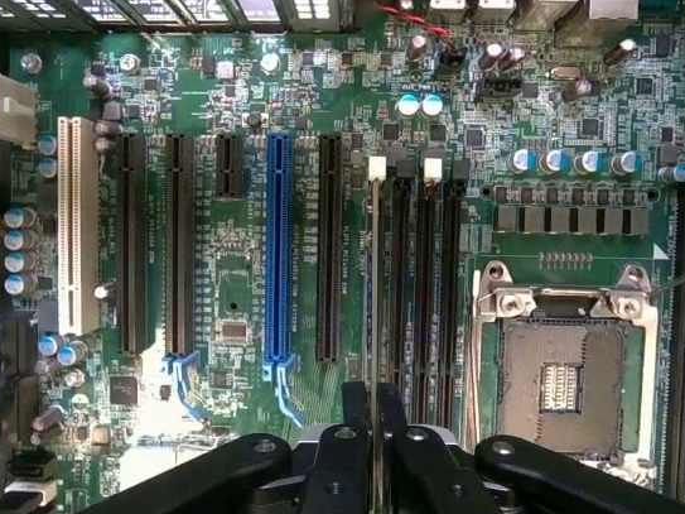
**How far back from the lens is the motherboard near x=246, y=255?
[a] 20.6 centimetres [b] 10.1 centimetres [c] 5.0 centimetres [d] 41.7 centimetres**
a

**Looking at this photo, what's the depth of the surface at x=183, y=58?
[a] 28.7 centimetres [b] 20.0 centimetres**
b

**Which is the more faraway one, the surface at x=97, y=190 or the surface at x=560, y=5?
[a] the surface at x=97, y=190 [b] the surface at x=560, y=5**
a

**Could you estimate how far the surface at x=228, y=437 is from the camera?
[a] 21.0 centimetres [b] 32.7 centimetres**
a

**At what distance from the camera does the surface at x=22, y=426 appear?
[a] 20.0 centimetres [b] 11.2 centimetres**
a

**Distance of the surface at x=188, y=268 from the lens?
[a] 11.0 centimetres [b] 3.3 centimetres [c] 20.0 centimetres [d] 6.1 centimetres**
c

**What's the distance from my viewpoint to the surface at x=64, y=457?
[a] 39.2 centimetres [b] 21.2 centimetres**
b

